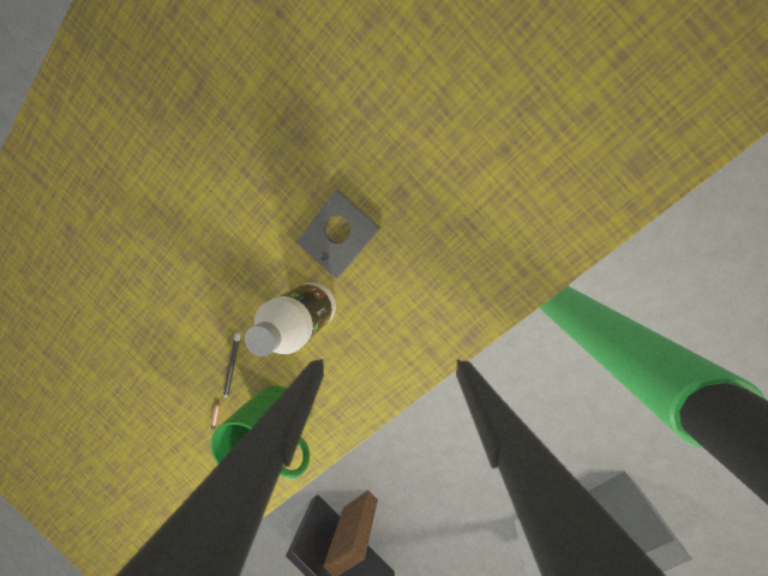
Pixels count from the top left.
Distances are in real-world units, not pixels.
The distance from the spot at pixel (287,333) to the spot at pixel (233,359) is 194 mm.
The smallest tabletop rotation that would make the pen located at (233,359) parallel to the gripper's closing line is 72°.
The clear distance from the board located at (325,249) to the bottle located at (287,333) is 21 mm.
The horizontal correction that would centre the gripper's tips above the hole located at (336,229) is 114 mm.
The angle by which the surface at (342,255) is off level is 0°.
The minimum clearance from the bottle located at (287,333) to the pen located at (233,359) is 90 mm.
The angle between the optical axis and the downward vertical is 16°.
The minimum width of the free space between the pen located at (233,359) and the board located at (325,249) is 160 mm.
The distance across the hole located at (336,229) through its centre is 34 mm.
